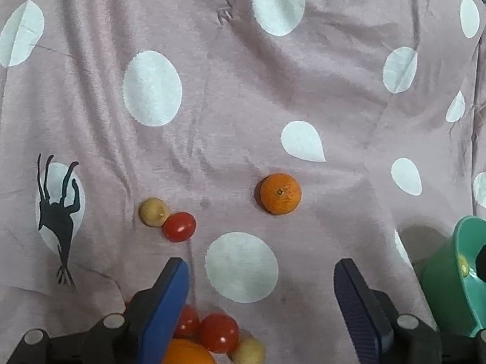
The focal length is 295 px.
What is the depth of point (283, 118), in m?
0.356
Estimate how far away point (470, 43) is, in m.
0.355
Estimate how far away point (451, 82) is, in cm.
40.3
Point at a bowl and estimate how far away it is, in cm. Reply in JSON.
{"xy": [457, 293], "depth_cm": 22.0}
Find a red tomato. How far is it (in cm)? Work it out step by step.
Position in the image: (179, 226)
Opposite edges: (169, 241), (189, 213)
Apparent size = √((189 - 169)² + (241 - 213)²) = 34 px
Actual size ≈ 3.0 cm
Depth = focal length · actual size / apparent size = 295 · 3.0 / 34 = 26.0 cm
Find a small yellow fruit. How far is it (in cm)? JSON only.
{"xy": [154, 212], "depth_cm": 24.2}
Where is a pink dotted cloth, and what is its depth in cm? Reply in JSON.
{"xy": [217, 92], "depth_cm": 30.0}
